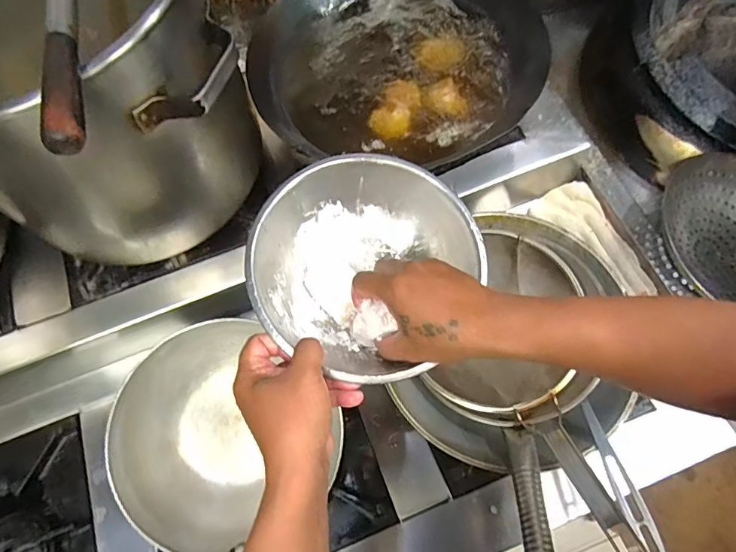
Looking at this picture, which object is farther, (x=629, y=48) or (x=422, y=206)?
(x=629, y=48)

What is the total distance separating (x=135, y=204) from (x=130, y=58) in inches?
6.60

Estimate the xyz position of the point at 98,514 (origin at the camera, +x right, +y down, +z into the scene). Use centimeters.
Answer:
(-35.8, 31.6, 62.7)

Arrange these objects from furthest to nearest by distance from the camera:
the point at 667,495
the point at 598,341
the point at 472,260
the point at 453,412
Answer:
the point at 667,495
the point at 453,412
the point at 472,260
the point at 598,341

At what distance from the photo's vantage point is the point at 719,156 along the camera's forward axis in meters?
0.692

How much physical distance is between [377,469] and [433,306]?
362 millimetres

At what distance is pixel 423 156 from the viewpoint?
24.12 inches

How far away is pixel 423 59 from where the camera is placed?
0.678m

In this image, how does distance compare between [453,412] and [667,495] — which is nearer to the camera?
[453,412]

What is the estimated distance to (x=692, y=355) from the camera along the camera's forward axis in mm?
323

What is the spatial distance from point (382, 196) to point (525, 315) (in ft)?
0.653

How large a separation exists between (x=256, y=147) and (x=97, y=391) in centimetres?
46.0

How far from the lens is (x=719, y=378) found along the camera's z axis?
0.320 metres

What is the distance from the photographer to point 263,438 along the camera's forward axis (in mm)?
342

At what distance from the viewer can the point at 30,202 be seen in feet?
1.725

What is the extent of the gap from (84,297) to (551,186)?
0.704 metres

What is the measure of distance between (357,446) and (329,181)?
0.375 meters

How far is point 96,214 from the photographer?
55.8cm

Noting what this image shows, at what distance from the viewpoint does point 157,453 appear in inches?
23.64

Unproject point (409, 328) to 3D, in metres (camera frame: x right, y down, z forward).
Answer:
(0.032, 0.041, 0.373)

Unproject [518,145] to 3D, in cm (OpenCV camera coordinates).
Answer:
(23.2, -20.2, 72.9)

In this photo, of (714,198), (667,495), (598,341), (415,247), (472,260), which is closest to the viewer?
(598,341)

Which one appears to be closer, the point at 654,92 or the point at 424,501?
the point at 424,501
